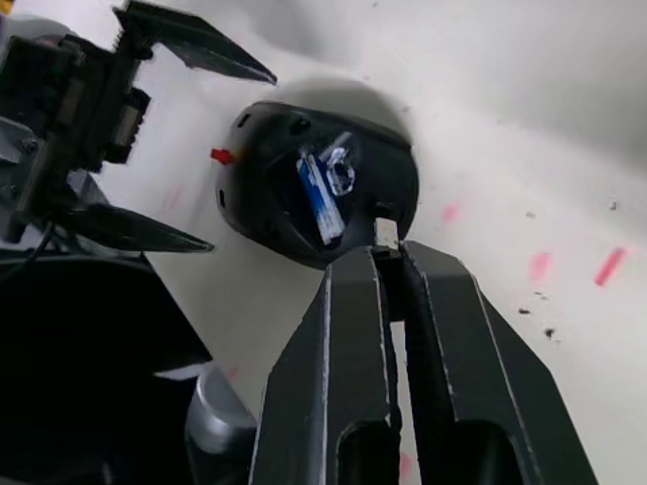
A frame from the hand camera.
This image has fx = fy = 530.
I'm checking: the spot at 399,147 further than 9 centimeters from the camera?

Yes

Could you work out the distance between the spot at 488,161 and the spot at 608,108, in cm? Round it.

4 centimeters

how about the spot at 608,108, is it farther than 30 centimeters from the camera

No

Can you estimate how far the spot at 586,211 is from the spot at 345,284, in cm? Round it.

About 10 centimeters, straight-line.

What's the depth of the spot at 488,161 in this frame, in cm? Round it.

About 17 centimeters from the camera.

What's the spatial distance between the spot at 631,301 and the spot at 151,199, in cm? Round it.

27 centimeters or so.

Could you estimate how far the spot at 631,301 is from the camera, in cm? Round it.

Somewhere near 14 centimeters.

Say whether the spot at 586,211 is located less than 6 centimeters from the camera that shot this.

No

